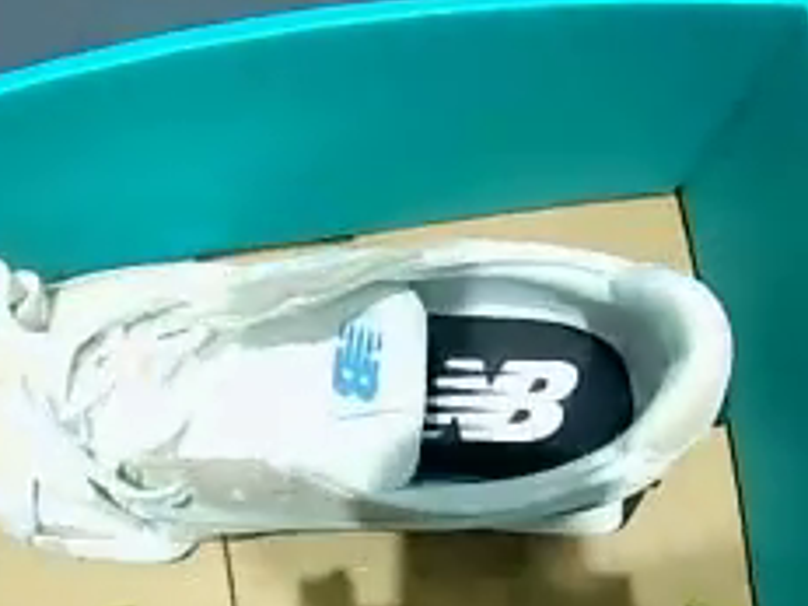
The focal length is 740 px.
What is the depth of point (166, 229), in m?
0.27
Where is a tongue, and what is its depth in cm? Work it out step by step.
Position in the image: (330, 408)
Endpoints: (215, 390), (424, 390)
Span in pixels = 424 − 215 = 209 px
Real span ≈ 5.8 cm
Depth = focal length × real span ÷ span in pixels = 740 × 5.8 ÷ 209 = 20.5 cm
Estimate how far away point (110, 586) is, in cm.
27.5
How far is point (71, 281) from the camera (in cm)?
29.7
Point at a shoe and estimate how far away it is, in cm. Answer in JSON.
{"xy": [134, 415], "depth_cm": 19.9}
